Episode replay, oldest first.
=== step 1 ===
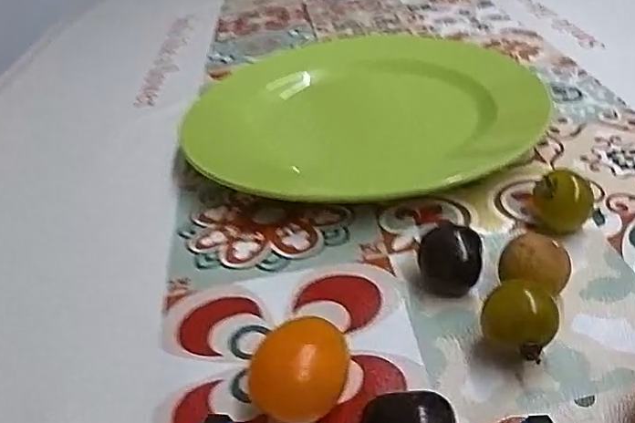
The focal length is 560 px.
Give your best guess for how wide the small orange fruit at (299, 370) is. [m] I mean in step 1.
0.031 m
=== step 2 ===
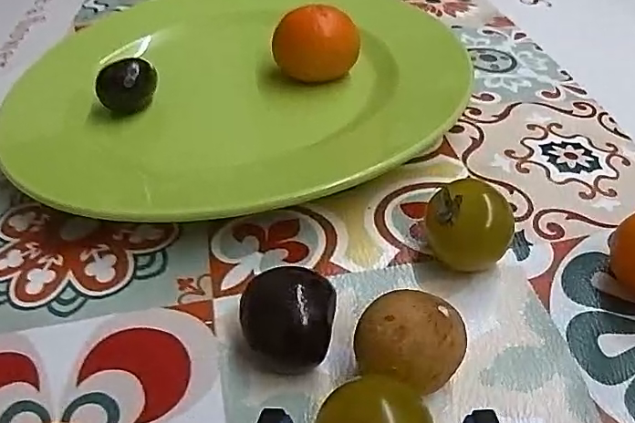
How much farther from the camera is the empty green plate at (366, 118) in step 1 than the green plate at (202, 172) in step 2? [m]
0.133 m
